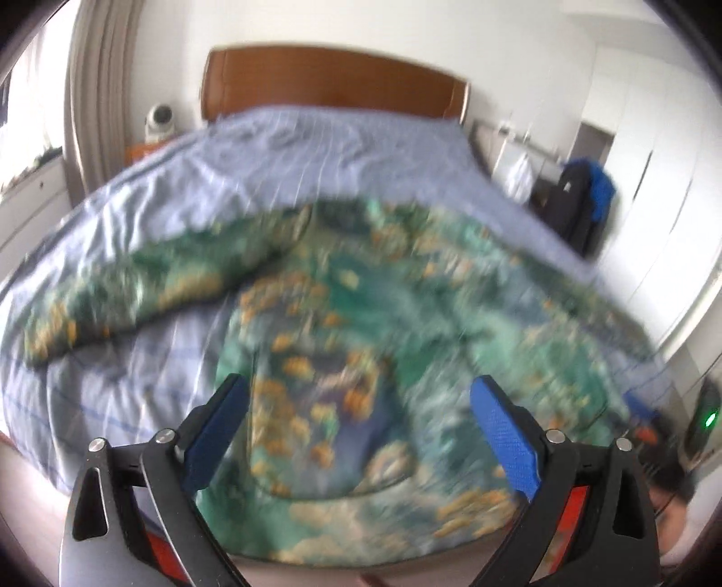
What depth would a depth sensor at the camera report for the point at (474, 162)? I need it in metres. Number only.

1.443

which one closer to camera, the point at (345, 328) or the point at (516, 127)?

point at (345, 328)

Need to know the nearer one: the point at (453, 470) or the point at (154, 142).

point at (453, 470)

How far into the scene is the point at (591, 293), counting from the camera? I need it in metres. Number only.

0.503

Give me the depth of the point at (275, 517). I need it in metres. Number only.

0.149

